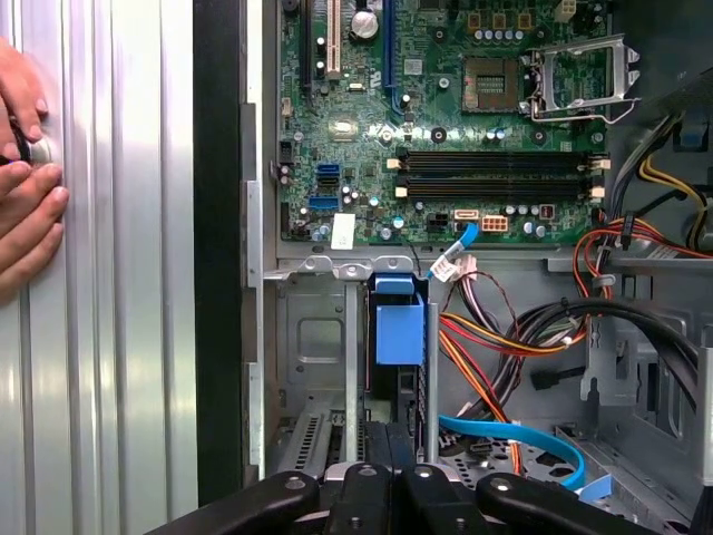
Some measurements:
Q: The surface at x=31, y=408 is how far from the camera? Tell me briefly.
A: Seen from the camera, the surface at x=31, y=408 lies at a depth of 359 mm.
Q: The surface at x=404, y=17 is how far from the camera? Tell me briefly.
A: Seen from the camera, the surface at x=404, y=17 lies at a depth of 326 mm.
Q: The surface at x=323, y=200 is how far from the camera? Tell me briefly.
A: Seen from the camera, the surface at x=323, y=200 lies at a depth of 329 mm.
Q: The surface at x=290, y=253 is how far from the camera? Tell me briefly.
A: Seen from the camera, the surface at x=290, y=253 lies at a depth of 342 mm.
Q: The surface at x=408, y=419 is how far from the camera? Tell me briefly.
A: Seen from the camera, the surface at x=408, y=419 lies at a depth of 200 mm.
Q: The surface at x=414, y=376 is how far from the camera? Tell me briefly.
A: Seen from the camera, the surface at x=414, y=376 lies at a depth of 199 mm.
